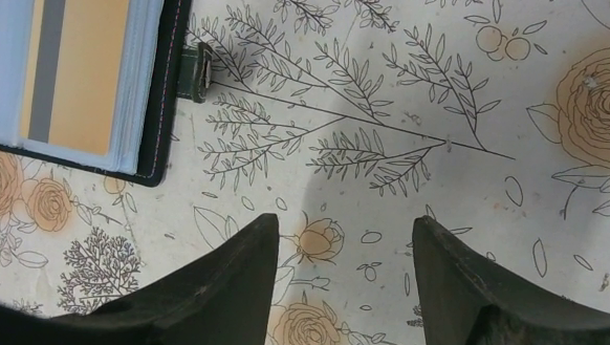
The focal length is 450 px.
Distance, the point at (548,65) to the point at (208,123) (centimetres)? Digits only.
13.7
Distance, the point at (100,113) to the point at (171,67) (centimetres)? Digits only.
3.9
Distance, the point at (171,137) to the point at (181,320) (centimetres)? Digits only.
15.0
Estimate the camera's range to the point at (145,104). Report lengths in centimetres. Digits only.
20.4
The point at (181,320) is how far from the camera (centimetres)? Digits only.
6.9
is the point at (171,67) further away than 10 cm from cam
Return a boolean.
True
